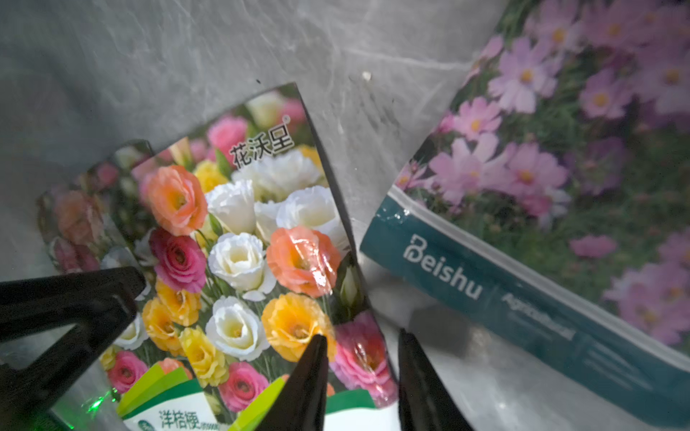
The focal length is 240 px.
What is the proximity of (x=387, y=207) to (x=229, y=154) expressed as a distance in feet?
0.232

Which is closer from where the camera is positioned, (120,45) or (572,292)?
(572,292)

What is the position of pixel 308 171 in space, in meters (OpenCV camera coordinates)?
(-0.018, -0.015, 0.096)

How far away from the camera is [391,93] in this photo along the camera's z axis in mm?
84

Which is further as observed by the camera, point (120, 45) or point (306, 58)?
point (120, 45)

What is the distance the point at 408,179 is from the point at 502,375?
0.080 meters

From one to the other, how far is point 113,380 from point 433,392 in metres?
0.219

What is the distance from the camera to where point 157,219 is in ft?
0.401

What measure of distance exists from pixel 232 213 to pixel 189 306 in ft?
0.201

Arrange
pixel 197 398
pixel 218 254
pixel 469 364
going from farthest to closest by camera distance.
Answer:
pixel 197 398 → pixel 218 254 → pixel 469 364

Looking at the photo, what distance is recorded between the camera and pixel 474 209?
7.7 cm

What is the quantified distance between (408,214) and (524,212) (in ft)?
0.112

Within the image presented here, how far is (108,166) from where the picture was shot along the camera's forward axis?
0.128 m

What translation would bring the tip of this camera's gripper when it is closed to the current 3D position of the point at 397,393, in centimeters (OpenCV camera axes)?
(1.9, 2.4, 1.1)

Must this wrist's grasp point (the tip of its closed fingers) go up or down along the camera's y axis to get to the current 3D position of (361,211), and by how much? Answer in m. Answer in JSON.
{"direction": "up", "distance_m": 0.050}

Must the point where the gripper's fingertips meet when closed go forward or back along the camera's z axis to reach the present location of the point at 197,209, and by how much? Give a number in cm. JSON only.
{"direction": "forward", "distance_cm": 1.8}

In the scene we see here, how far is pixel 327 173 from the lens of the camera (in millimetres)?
96

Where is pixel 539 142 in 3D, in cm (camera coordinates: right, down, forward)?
(5.3, -1.8, 6.8)

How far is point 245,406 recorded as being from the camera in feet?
0.438

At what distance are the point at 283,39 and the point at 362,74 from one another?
3.3 cm

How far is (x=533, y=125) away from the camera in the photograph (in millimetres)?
68

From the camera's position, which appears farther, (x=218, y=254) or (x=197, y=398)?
(x=197, y=398)

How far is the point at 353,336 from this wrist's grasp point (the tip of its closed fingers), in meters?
0.010

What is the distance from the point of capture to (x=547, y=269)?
0.075 m

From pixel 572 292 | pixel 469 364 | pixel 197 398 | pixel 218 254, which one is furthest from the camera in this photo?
pixel 197 398

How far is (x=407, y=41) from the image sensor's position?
79 mm

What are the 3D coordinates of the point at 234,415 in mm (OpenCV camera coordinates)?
(-68, 109, 137)
